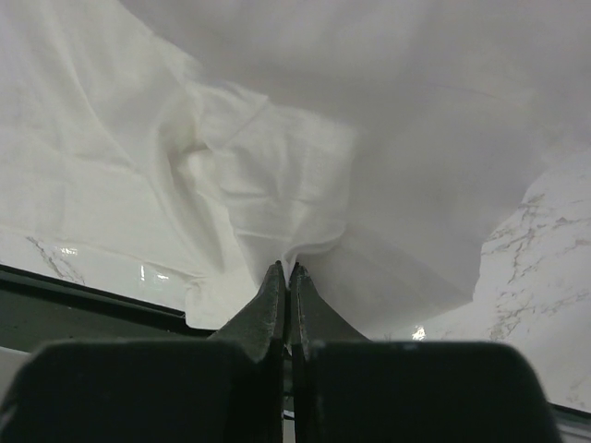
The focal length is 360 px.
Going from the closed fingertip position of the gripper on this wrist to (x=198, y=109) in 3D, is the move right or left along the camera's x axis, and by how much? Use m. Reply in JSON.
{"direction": "left", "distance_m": 0.052}

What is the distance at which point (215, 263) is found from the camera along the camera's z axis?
0.950ft

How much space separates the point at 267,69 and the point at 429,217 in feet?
0.45

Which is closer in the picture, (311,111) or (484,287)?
(311,111)

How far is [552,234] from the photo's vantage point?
247 mm

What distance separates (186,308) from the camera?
1.119ft

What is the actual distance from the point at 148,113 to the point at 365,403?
213 millimetres

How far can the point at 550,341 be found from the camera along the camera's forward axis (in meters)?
0.32

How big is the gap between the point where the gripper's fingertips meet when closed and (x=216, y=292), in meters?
0.19

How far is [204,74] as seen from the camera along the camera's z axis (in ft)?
0.62

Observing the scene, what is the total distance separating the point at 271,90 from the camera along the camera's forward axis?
19.0 cm

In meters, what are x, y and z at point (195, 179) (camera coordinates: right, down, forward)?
(-0.064, -0.028, 0.235)

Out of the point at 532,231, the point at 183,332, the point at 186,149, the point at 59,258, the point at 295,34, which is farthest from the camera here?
the point at 183,332

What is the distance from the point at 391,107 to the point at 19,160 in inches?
9.78

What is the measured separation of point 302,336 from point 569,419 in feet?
1.67

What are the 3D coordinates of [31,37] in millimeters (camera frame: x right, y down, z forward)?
(-141, -100, 193)

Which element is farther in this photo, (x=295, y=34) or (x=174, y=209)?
(x=174, y=209)

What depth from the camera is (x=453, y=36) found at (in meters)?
0.17

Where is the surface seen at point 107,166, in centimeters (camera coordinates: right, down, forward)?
(-12.6, -3.8, 24.3)

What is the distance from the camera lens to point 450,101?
0.644ft

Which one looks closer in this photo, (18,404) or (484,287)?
(18,404)

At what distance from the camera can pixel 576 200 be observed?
228mm

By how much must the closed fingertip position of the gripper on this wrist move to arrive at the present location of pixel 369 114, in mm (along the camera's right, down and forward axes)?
(44, -80, 49)

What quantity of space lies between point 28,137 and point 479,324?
0.38 metres

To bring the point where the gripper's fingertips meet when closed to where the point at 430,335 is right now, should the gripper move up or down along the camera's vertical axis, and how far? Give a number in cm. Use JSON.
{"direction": "down", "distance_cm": 8.4}

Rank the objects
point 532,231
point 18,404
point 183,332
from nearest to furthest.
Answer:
point 18,404 < point 532,231 < point 183,332
